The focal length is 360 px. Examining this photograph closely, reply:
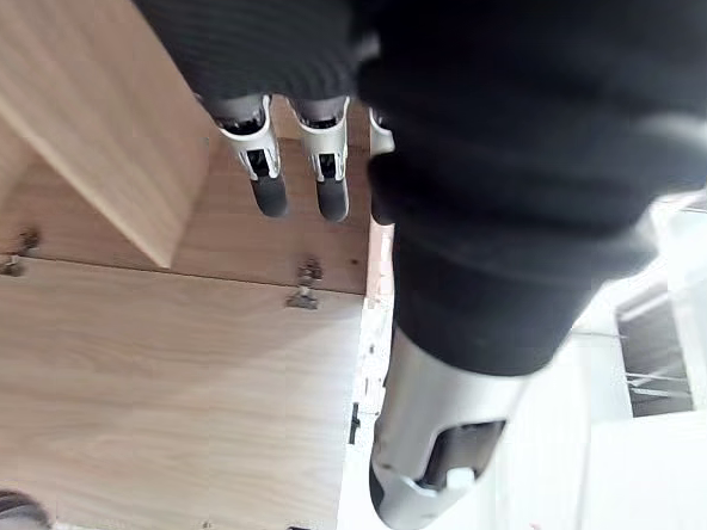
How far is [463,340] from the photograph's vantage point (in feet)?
0.20

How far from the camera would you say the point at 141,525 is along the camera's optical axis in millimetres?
584

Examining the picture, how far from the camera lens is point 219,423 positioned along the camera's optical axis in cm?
62.7

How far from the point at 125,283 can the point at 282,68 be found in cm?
76.8

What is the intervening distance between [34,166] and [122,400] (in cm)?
53.5

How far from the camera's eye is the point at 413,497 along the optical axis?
8.9 cm

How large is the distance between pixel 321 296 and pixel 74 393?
1.509 feet

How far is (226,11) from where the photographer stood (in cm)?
6.6

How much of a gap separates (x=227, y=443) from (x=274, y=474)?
0.312 ft

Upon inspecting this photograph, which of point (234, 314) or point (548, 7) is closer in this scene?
point (548, 7)

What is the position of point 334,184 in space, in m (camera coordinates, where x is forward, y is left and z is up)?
(0.136, 0.007, 0.030)

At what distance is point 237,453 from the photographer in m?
0.61

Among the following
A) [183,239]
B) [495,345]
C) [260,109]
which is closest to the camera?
[495,345]

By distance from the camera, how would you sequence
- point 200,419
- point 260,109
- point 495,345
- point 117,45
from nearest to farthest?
point 495,345
point 260,109
point 117,45
point 200,419

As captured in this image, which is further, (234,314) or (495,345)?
(234,314)

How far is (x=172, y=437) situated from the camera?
0.62 m

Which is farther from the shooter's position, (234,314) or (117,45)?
(234,314)

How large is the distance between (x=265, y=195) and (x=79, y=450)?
695 mm

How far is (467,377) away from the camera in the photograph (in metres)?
0.06

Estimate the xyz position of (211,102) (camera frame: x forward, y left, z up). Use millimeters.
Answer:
(96, 35, 41)

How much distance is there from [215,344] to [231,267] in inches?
5.80

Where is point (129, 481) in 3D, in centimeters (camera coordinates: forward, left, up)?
(60.5, 37.0, -35.9)

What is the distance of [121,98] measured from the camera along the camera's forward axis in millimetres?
501
